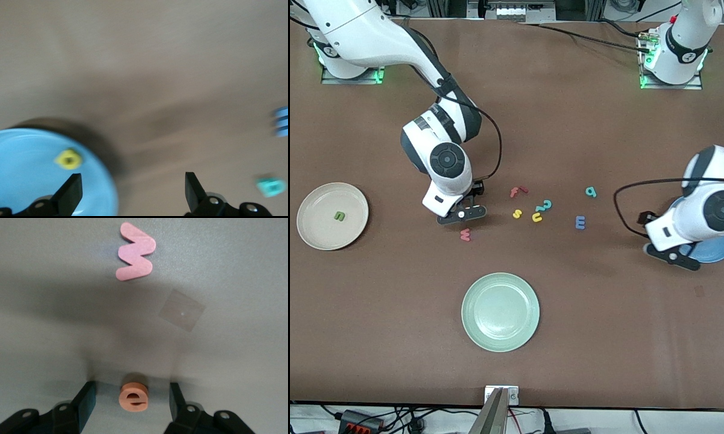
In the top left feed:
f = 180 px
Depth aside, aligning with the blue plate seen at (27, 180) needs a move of 5.8 inches left and 1.5 inches down.
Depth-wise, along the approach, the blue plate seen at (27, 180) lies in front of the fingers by 2.5 inches.
